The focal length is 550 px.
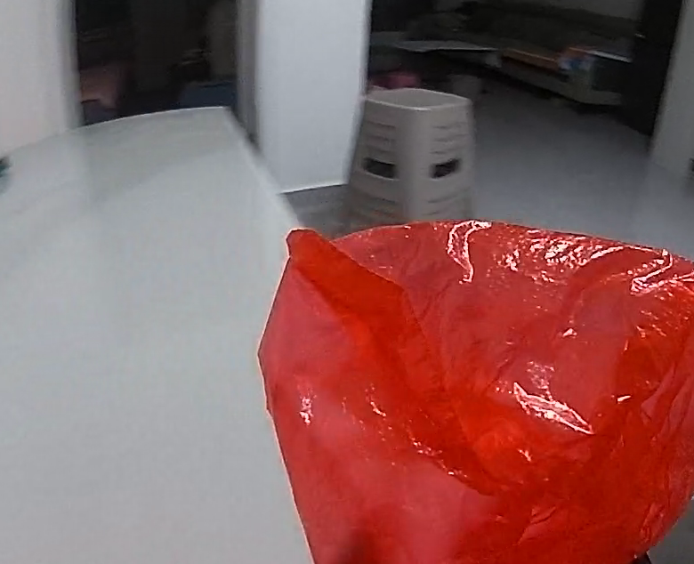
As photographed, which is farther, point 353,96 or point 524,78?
point 524,78

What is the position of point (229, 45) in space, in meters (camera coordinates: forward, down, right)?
(3.348, -1.572, -0.852)

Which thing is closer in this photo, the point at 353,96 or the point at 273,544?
the point at 273,544

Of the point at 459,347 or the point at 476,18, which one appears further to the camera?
the point at 476,18

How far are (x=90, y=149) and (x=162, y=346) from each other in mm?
616

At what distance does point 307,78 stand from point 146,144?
1514 mm

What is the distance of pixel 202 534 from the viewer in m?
0.216

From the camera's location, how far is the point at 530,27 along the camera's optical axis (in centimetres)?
510.5

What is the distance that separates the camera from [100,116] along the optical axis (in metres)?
3.513

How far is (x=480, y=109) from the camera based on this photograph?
13.283 ft

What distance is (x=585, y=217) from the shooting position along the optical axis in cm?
231.6

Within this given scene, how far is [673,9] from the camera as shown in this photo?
10.622 ft

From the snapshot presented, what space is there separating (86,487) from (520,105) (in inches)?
182.56

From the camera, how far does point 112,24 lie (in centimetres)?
423.2

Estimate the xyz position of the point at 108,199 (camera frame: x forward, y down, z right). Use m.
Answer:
(0.583, -0.104, -0.276)

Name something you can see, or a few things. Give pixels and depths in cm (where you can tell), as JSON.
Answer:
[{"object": "crumpled red plastic bag", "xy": [494, 420], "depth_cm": 8.1}, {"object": "white table", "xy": [4, 358]}]

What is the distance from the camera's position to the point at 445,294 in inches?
3.81

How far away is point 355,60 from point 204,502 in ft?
7.144
